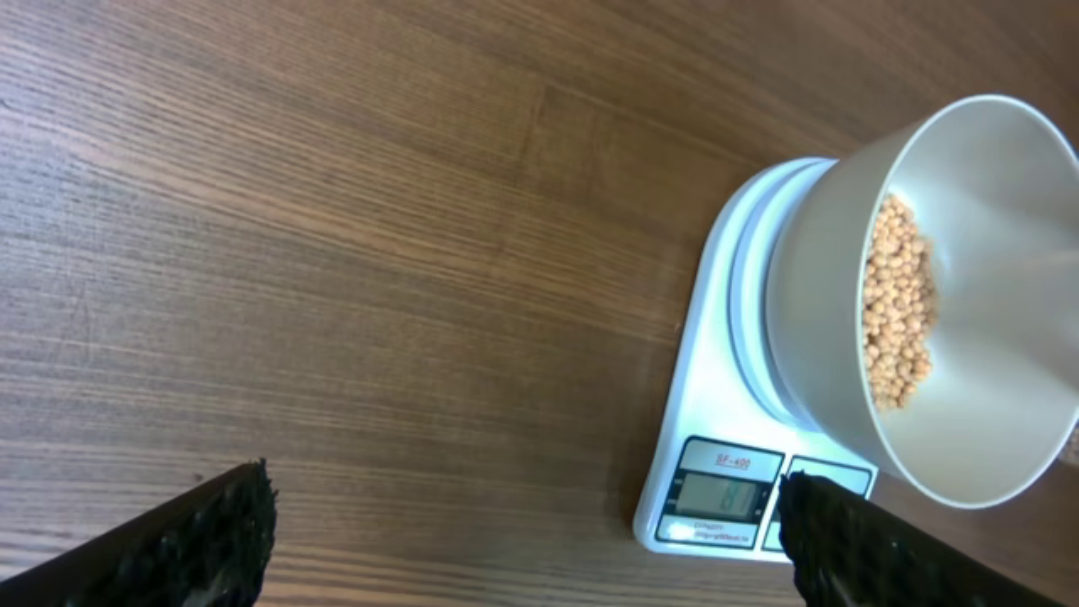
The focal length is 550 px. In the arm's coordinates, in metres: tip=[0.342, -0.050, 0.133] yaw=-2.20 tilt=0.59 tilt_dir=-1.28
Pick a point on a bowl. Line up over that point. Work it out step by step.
Bowl: at (980, 167)
Going straight down, the gripper lands at: (408, 385)
Offset right in the image ~ 0.254 m
Offset up in the image ~ 0.101 m
Image right, in the arm's axes = (cos(yaw), sin(yaw)) = (cos(-2.20), sin(-2.20)) = (-0.589, -0.808)
Image up, in the arm's axes = (-sin(yaw), cos(yaw)) = (0.808, -0.589)
Move = offset right * image right + offset up * image up = 0.254 * (-0.589, -0.808) + 0.101 * (0.808, -0.589) = (-0.068, -0.265) m
Target = tip + move = (0.342, -0.050) + (-0.068, -0.265) = (0.274, -0.315) m
Distance to move = sqrt((-0.068)**2 + (-0.265)**2) = 0.274 m
Lined up before the move (within 0.02 m)? 0.274 >= 0.02, so no
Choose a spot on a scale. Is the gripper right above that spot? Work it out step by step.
Scale: at (739, 435)
Going straight down, the gripper lands at: (408, 385)
Offset right in the image ~ 0.157 m
Offset up in the image ~ -0.029 m
Image right, in the arm's axes = (cos(yaw), sin(yaw)) = (cos(-2.20), sin(-2.20)) = (-0.589, -0.808)
Image up, in the arm's axes = (-sin(yaw), cos(yaw)) = (0.808, -0.589)
Move = offset right * image right + offset up * image up = 0.157 * (-0.589, -0.808) + (-0.029) * (0.808, -0.589) = (-0.116, -0.110) m
Target = tip + move = (0.342, -0.050) + (-0.116, -0.110) = (0.226, -0.160) m
Distance to move = sqrt((-0.116)**2 + (-0.110)**2) = 0.160 m
Lined up (within 0.02 m)? 0.160 >= 0.02, so no
